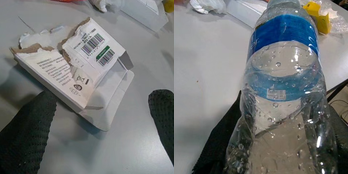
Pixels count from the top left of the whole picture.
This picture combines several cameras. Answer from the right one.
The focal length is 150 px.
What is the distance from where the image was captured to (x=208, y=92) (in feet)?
0.550

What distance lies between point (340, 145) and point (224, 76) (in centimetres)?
15.7

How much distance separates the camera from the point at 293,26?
0.079 m

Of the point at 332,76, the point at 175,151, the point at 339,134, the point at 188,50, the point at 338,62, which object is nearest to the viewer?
the point at 339,134

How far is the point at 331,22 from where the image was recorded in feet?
1.347

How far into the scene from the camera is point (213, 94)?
168 mm

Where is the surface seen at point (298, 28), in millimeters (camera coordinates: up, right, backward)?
(32, 21, -79)

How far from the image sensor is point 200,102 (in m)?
0.157

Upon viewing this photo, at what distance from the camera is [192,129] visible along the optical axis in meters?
0.136

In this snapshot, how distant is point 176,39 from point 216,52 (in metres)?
0.056

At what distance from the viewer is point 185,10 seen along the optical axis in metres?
0.272

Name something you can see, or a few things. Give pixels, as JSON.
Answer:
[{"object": "dented clear plastic bottle", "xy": [282, 91]}]

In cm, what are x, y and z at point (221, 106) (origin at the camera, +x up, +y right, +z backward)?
(-2.1, -4.2, -16.1)

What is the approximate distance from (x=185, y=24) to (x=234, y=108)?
22.9cm

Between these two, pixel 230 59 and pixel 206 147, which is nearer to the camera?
pixel 206 147

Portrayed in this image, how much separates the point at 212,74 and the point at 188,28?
108mm

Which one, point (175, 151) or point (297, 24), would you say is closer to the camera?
point (297, 24)

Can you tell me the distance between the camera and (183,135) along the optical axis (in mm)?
130
